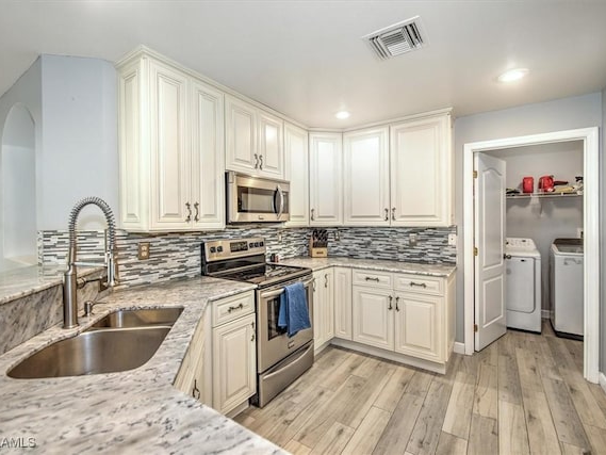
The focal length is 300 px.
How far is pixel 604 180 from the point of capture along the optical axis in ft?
7.57

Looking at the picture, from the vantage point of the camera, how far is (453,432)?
1.89m

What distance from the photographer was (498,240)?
330cm

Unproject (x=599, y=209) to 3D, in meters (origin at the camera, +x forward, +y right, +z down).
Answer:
(2.36, 2.34, -0.14)

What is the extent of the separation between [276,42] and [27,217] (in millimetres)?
2525

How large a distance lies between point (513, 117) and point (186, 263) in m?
3.14

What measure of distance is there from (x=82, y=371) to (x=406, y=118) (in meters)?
3.05

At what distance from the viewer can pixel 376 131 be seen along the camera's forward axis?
3107mm

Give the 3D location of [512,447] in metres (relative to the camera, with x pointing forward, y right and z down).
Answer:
(1.75, 1.23, 1.29)

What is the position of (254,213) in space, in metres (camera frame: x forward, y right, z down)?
(2.49, -0.41, -0.12)

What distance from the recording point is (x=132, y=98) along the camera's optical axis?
6.02 feet

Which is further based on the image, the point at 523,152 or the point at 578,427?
the point at 523,152

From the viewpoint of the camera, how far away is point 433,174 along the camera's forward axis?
2805 millimetres

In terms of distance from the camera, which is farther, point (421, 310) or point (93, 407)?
point (421, 310)

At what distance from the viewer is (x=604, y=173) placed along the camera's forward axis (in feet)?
7.56

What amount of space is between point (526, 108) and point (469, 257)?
1.43m

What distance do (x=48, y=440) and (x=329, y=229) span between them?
10.7 feet

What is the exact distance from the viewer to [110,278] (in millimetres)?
1455

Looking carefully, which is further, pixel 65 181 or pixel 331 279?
pixel 331 279

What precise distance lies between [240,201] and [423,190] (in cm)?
174

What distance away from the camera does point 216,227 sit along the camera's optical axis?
7.35 feet

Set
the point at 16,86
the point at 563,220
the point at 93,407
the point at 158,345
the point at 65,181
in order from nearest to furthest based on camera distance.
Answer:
the point at 93,407 < the point at 158,345 < the point at 65,181 < the point at 16,86 < the point at 563,220

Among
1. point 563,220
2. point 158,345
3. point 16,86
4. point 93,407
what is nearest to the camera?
point 93,407
